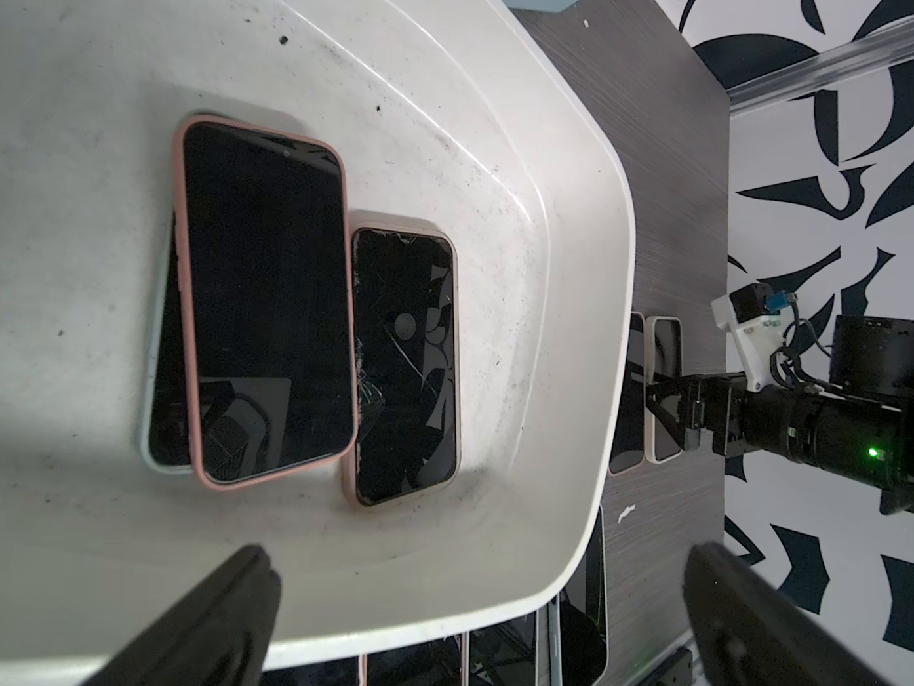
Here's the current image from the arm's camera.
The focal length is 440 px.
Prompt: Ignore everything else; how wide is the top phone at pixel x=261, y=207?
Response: ~7.3 cm.

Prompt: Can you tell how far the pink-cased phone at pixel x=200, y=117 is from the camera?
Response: ~18.3 cm.

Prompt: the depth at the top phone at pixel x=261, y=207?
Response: ~19.9 cm.

